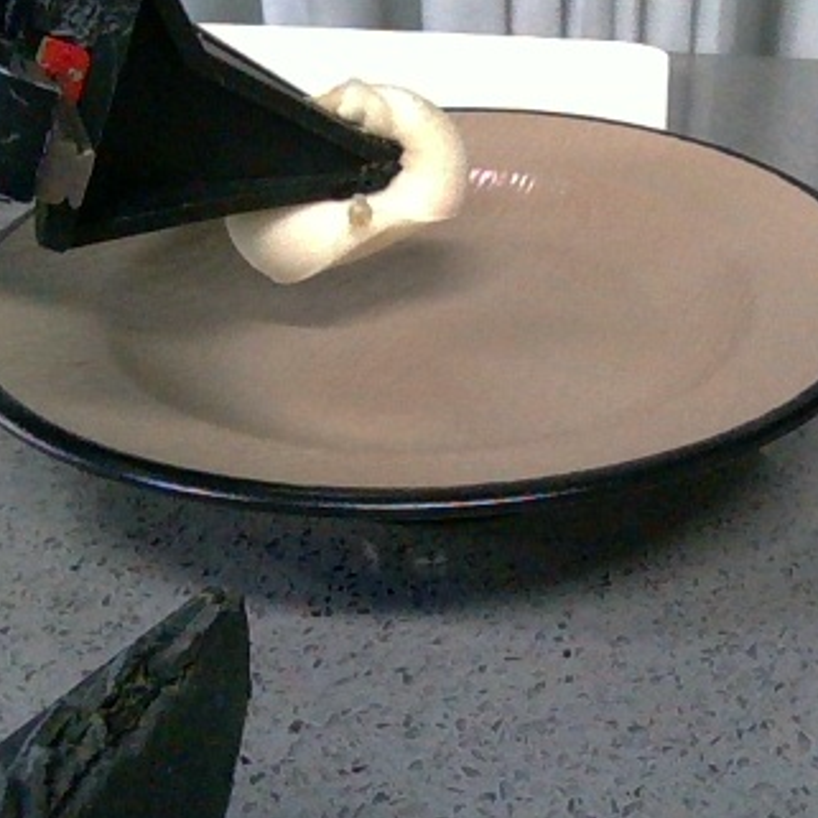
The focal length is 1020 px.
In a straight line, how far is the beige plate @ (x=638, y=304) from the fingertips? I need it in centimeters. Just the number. 19.9
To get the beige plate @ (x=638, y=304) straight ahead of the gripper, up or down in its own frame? down
